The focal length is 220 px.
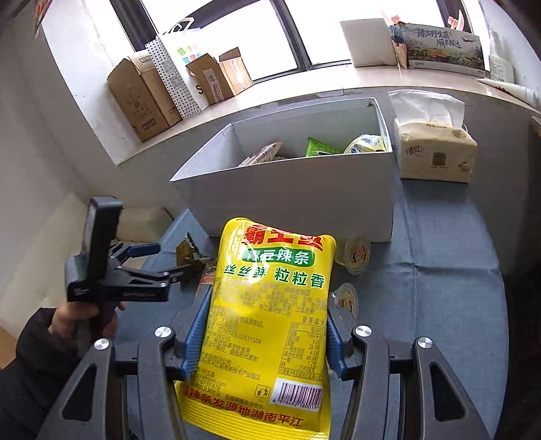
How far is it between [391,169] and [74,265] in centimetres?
34.8

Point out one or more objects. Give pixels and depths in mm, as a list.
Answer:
- tissue pack (435, 153): 247 mm
- yellow snack bag (272, 321): 84 mm
- white box (283, 197): 244 mm

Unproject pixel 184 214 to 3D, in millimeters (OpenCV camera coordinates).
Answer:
(-187, -13, 451)

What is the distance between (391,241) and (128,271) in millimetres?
316

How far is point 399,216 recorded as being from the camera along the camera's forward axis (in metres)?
0.257

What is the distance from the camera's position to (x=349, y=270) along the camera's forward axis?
21.5 cm

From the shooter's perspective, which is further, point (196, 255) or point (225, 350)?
point (196, 255)

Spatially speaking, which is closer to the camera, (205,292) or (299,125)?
(205,292)

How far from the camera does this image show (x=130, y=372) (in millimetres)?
56

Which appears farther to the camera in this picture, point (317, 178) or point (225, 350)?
point (317, 178)

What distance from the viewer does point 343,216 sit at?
0.771 ft

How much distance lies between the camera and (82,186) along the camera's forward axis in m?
0.960

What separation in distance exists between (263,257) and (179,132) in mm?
597

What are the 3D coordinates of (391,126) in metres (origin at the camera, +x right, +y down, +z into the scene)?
(0.243, -0.190, 0.362)

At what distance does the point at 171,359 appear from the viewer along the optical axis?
63 mm

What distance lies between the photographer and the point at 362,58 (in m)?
0.533

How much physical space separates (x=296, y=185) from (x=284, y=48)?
0.896 m

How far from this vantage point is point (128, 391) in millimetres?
180
